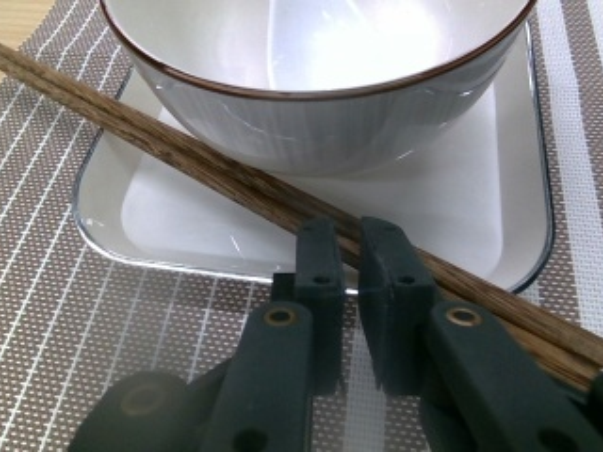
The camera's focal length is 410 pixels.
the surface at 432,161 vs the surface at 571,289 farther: the surface at 432,161
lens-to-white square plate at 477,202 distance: 140 millimetres
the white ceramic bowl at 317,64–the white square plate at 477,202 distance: 72 millimetres
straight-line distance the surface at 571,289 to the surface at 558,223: 23 millimetres
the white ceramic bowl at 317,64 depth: 138 millimetres
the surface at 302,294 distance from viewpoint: 76 millimetres
